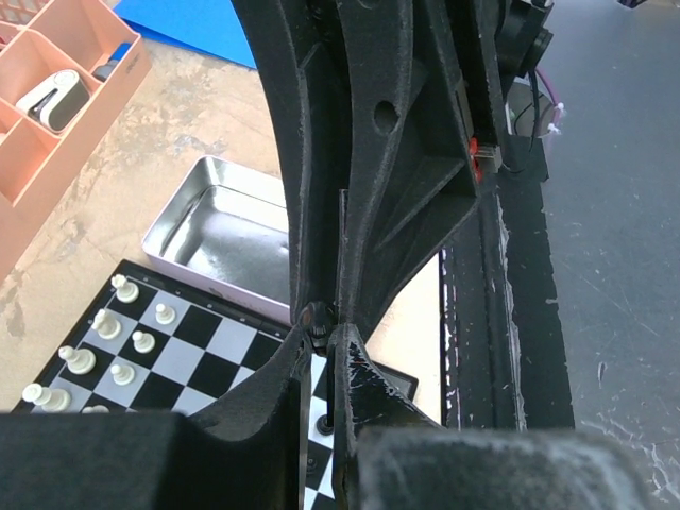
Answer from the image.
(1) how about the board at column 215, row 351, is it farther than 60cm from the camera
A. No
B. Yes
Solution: A.
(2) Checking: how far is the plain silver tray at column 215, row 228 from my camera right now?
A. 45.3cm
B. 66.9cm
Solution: A.
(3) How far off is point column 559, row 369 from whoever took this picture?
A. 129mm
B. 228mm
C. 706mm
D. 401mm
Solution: D.
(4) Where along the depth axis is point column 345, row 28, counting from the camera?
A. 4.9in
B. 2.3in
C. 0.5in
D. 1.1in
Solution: A.
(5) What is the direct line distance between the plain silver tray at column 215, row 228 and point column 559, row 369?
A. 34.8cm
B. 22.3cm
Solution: A.
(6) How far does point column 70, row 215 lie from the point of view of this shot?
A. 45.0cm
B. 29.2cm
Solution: A.
